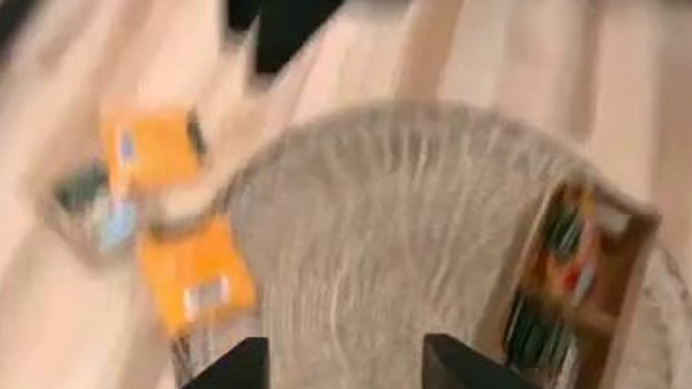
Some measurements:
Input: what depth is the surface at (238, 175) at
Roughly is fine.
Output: Close to 0.48 m.
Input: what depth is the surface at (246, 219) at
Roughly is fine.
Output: Close to 0.46 m.
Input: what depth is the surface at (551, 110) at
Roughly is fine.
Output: Close to 0.56 m.
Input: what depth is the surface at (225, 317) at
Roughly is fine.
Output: Close to 0.42 m.
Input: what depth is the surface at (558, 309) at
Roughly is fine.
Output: Close to 0.39 m.
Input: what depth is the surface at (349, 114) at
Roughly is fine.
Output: Close to 0.53 m.
